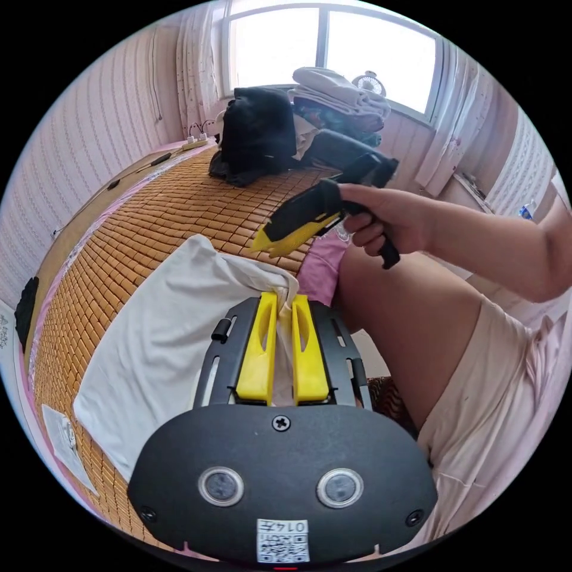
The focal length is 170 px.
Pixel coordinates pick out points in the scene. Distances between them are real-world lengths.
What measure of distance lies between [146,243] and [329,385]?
55.4 cm

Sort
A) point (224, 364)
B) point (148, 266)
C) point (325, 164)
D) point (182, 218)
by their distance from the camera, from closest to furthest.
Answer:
point (224, 364), point (148, 266), point (182, 218), point (325, 164)

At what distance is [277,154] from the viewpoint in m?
0.490

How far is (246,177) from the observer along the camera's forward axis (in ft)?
1.665

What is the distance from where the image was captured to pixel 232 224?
1.304 feet

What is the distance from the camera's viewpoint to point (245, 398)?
0.058 metres

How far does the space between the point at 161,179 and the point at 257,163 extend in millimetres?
585

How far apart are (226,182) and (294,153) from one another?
0.906 feet

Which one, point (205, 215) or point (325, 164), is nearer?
point (205, 215)

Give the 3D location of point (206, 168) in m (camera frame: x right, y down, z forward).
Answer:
(-0.397, -0.576, 0.610)

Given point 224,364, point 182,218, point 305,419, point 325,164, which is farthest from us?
point 325,164

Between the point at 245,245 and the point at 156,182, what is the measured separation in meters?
0.789

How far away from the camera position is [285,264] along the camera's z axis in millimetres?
336

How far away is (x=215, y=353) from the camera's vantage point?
0.072 meters

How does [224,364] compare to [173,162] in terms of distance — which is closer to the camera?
[224,364]

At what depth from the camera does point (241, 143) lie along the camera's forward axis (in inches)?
16.96

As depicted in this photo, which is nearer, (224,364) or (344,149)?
(224,364)

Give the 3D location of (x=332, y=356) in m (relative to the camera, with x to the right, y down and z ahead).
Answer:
(0.020, 0.031, 0.074)

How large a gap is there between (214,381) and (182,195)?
2.270 feet

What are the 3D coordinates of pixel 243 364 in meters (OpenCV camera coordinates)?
(-0.021, 0.033, 0.069)

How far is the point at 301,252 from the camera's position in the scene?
354mm

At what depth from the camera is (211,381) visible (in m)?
0.060

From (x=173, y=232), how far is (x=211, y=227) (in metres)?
0.120
